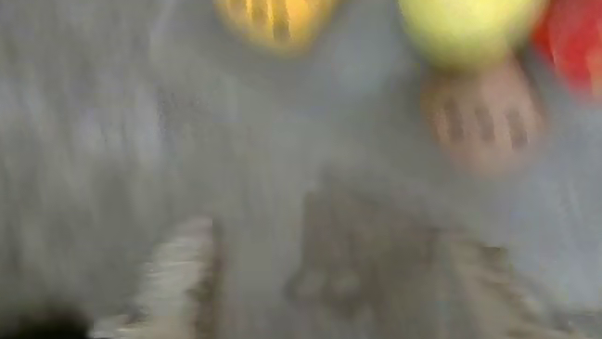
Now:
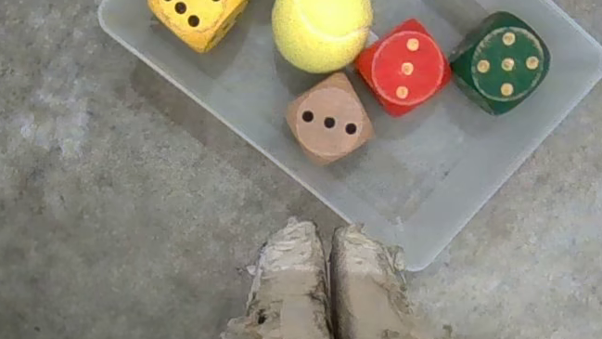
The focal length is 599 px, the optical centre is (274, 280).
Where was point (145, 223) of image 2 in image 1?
[250, 228]
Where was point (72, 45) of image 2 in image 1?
[122, 41]
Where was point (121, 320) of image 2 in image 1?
[239, 319]
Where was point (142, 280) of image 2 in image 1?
[255, 282]
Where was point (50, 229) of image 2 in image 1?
[145, 241]
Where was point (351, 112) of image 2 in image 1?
[518, 118]
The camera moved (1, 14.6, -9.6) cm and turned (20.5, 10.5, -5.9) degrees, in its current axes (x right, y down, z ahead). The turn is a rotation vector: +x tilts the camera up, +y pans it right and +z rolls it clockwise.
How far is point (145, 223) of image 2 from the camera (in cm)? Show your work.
Same point in image 1: (250, 228)
Lens distortion: small
Without the rotation = (250, 228) rotated by (-20.5, -10.5, 5.9) degrees = (129, 440)
Parallax in y = 440 - 223 = 217 px
Pixels from centre = 440 - 280 = 160 px
Depth = (focal length × move down - pixels from centre × move ahead) / parallax = (599 × 14.6 - 160 × (-9.6)) / 217 = (8745.4 - (-1536)) / 217 = 10281.4 / 217 = 47.4 cm
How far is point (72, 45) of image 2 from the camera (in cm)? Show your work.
Same point in image 1: (122, 41)
Lens distortion: small
Without the rotation = (122, 41) rotated by (-20.5, -10.5, 5.9) degrees = (29, 241)
Parallax in y = 241 - 45 = 196 px
Pixels from centre = 241 - 280 = -39 px
Depth = (focal length × move down - pixels from centre × move ahead) / parallax = (599 × 14.6 - (-39) × (-9.6)) / 196 = (8745.4 - 374.4) / 196 = 8371 / 196 = 42.7 cm
